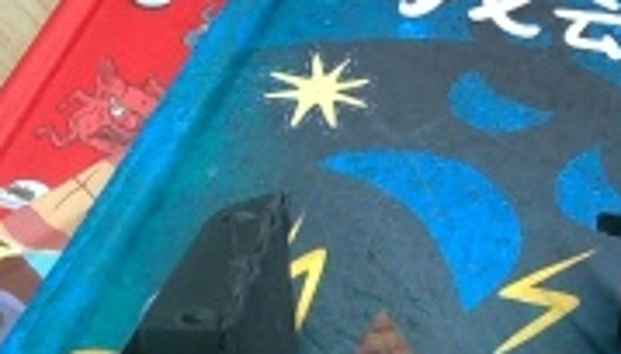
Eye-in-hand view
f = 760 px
<question>What depth would a depth sensor at the camera report for the surface at (411, 53), in cm?</question>
<answer>Depth: 13.7 cm.</answer>
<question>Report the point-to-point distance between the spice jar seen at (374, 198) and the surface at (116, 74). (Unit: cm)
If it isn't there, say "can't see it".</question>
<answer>can't see it</answer>
<question>Point to the red-covered book. If it isn't there, say "can't see it".</question>
<answer>(81, 85)</answer>
